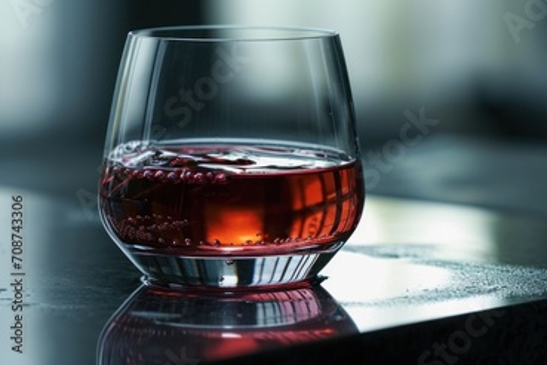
Is the glass rim less than 140 centimetres from the camera? Write 1 for yes and 0 for no.
Answer:
1
Measure the stemless wine glass at 230,155 to the glass base at 230,270, straight line.
Answer:
around 4.1 centimetres
Please tell me the depth of the stemless wine glass at 230,155 as seen from the camera.
Answer:
around 80.8 centimetres
Can you estimate how far the surface at 8,258 is from the glass rim at 231,33?
Answer:
around 13.9 centimetres
From the camera, how far is the glass base?
Answer:
around 80.0 centimetres
Range to the surface at 300,117?
Answer:
around 81.0 centimetres
What's the distance to the surface at 8,258 from the camera position?
Answer:
around 90.1 centimetres
